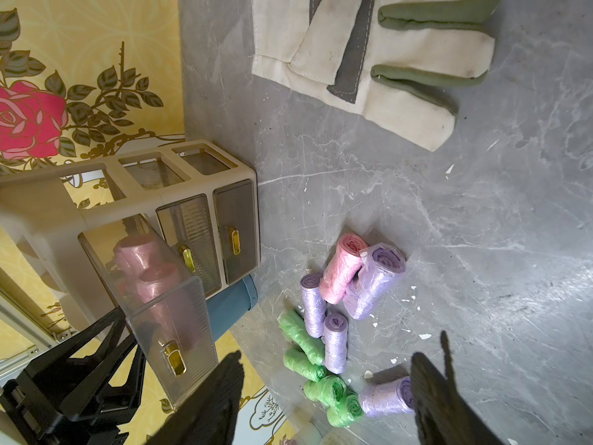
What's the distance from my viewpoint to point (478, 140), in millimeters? Its depth is about 180 mm.
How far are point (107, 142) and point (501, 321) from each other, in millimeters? I'd say 681 mm.
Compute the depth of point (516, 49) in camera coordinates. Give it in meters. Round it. Looks like 0.15 m.
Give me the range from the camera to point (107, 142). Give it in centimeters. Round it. Maybe 53 cm.
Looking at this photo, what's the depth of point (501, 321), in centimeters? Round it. 21 cm from the camera.
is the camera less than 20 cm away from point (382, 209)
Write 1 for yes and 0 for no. 0
